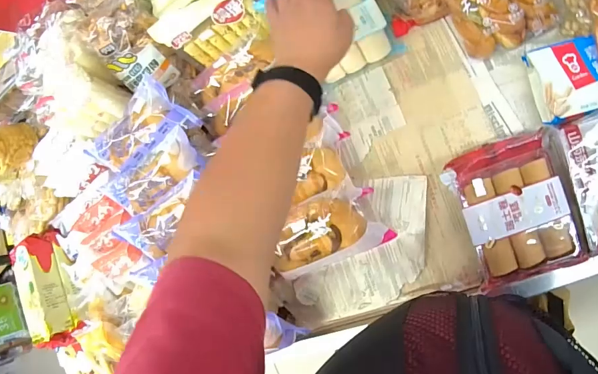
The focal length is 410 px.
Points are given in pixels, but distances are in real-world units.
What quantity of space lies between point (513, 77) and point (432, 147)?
0.512 feet

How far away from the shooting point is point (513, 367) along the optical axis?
0.771 ft

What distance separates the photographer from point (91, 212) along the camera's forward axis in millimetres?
669

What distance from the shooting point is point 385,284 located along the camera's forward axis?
1.919 ft

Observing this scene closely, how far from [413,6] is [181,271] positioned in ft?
1.489

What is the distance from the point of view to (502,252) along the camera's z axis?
1.483ft

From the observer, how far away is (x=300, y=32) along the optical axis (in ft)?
1.376

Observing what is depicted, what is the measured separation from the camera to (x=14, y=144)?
0.708 meters

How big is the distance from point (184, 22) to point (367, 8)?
10.45 inches

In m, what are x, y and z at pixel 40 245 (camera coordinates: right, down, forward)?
(-0.533, 0.095, 0.717)

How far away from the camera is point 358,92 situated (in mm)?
605

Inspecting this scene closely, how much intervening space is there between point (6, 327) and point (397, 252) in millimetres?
1912

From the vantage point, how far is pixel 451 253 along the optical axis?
545 mm

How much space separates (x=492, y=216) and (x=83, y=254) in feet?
2.275

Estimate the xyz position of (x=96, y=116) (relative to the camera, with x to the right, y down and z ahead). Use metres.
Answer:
(-0.322, -0.122, 0.595)

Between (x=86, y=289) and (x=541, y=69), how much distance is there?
0.833 m

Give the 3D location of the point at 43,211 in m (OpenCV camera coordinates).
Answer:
(-0.523, 0.028, 0.726)

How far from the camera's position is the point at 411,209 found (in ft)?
1.856
